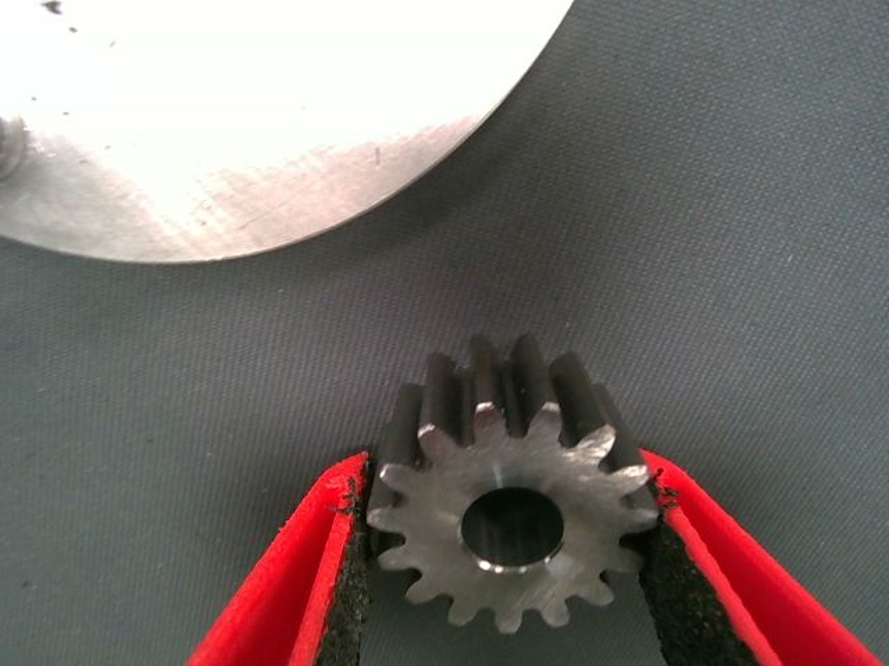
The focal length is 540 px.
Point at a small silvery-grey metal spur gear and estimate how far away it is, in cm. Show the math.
Location: (479, 530)
Edge pixels: (470, 619), (563, 356)
Span in the image = √((563 − 470)² + (619 − 356)²) = 279 px
Real span ≈ 4.6 cm
Distance = focal length × real span ÷ span in the image = 540 × 4.6 ÷ 279 = 8.9 cm
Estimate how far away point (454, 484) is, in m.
0.08
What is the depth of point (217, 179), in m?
0.08
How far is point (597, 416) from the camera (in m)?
0.08
